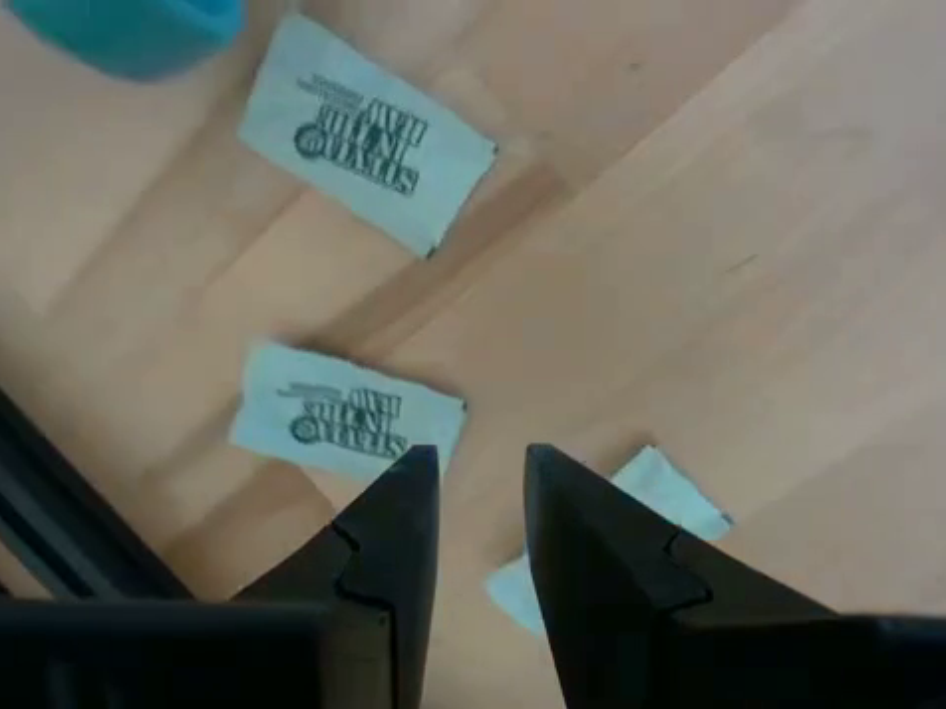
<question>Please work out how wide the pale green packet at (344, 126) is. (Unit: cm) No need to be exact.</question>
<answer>It measures about 3 centimeters.</answer>
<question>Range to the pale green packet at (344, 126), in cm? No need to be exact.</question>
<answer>Estimated at 16 centimeters.</answer>
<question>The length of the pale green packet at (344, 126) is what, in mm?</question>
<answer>About 60 millimeters, I think.</answer>
